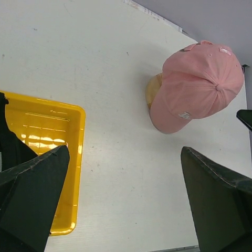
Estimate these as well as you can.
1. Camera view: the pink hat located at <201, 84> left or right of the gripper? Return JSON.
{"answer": "right"}
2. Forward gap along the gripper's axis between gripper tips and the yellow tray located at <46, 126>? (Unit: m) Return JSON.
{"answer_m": 0.202}
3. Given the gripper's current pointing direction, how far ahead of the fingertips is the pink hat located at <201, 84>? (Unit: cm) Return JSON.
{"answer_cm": 26.6}
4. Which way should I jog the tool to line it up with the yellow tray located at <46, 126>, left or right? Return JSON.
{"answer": "left"}
